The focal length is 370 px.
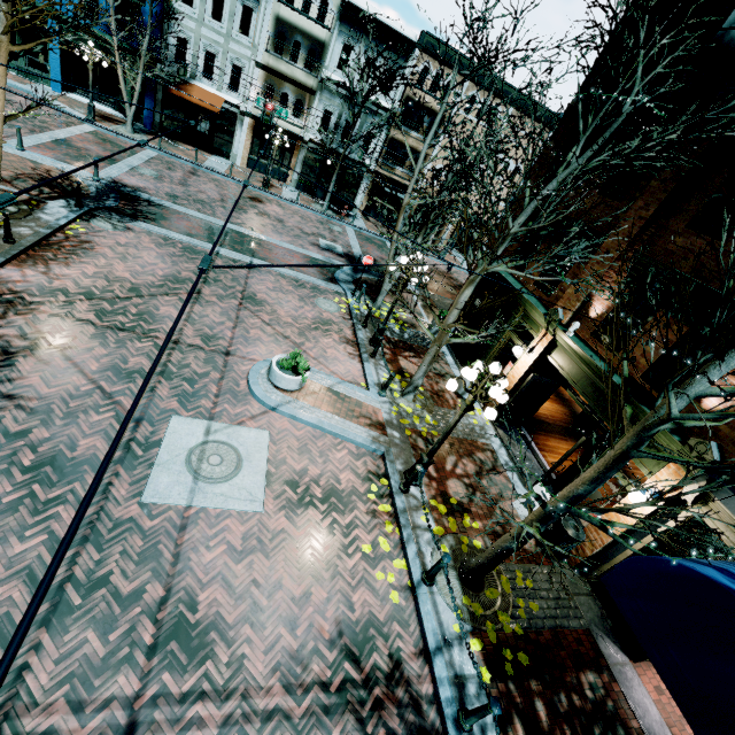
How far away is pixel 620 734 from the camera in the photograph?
6.31 m

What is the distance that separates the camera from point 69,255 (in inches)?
422

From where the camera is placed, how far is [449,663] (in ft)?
19.9

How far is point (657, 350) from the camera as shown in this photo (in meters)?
8.23

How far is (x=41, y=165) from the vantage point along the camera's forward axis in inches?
564

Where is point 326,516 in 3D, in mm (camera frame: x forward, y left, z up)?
(7445, 826, -3013)

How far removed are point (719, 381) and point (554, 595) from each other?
18.0 ft

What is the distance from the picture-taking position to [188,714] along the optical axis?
454cm

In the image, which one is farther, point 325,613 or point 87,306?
point 87,306

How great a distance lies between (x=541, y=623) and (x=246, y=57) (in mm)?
31227

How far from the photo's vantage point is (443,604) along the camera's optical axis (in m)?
6.82

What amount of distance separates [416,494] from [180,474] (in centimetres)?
507

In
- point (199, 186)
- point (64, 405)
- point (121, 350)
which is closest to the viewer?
point (64, 405)

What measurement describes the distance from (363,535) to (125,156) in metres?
22.1

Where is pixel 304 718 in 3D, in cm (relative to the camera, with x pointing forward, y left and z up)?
(495, 84, -472)

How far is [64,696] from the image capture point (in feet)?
14.0

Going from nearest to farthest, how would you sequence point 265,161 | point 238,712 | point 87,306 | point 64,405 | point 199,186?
point 238,712
point 64,405
point 87,306
point 199,186
point 265,161

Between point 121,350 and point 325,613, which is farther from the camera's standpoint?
point 121,350

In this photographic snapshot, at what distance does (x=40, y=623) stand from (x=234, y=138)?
28.8m

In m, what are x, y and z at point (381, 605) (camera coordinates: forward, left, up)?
(6.50, -0.25, -4.21)

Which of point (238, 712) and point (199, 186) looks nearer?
point (238, 712)

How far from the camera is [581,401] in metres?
10.8

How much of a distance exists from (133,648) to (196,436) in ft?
12.0
